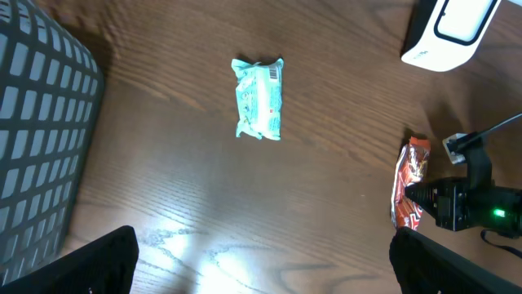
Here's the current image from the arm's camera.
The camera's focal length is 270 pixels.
How far vertically does the white barcode scanner sit from the gripper's forward line, in the gripper's own frame (millimeters)? Leave out the unit. Use signs: + is up. +67
Measure the gap from the fingertips to the teal snack packet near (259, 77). (Unit: millimeters) Leave out the unit. 318
What's the lateral misalignment of the white barcode scanner relative to the jaws (millimeters)? Leave out the unit. Positive means right. +268
